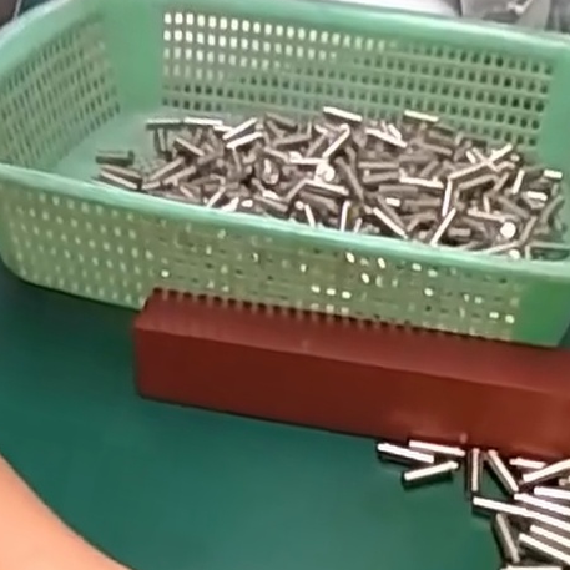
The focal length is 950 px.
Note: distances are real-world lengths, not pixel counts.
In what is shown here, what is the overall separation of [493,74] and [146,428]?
0.26 metres

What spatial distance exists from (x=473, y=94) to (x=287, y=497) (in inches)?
9.99

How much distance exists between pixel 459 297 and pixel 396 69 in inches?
6.14

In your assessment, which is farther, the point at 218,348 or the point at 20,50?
the point at 20,50

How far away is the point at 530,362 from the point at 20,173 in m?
0.20

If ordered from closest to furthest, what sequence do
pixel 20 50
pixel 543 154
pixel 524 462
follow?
pixel 524 462 → pixel 20 50 → pixel 543 154

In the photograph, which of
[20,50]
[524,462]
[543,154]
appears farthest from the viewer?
[543,154]

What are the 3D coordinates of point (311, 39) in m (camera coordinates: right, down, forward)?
(0.014, -0.129, 0.521)

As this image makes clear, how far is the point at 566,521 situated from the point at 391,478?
6.7cm

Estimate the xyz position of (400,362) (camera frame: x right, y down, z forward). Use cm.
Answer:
(4.3, 2.9, 35.1)

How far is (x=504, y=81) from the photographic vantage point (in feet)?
1.66

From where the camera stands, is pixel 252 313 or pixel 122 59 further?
pixel 122 59

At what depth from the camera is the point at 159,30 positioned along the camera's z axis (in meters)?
0.53

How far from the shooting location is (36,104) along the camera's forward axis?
0.47m

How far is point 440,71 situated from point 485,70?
0.075 ft

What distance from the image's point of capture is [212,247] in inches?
14.28

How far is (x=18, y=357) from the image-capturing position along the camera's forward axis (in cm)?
39.5

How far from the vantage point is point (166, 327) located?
36.2 cm

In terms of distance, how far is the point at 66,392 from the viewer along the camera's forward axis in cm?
39.0

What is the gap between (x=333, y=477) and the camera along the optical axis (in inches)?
14.46

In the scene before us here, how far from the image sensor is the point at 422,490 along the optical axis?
0.35 metres

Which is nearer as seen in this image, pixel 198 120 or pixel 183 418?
pixel 183 418

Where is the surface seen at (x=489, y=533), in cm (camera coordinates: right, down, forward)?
(7.5, 9.0, 33.9)
